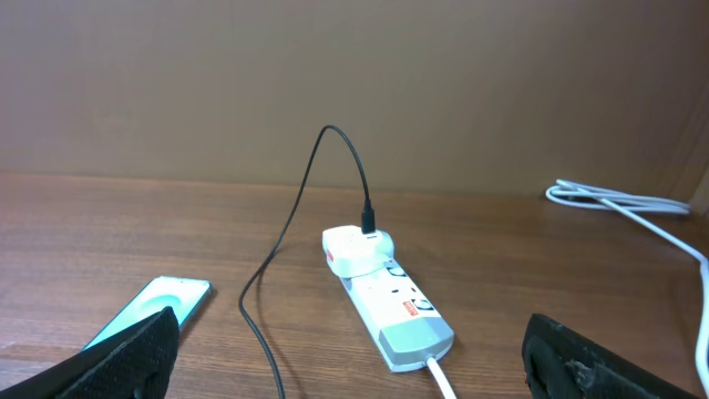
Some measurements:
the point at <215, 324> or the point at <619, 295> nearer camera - The point at <215, 324>.
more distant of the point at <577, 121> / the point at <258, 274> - The point at <577, 121>.
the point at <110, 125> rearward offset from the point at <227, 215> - 82 millimeters.
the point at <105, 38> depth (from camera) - 563 millimeters.
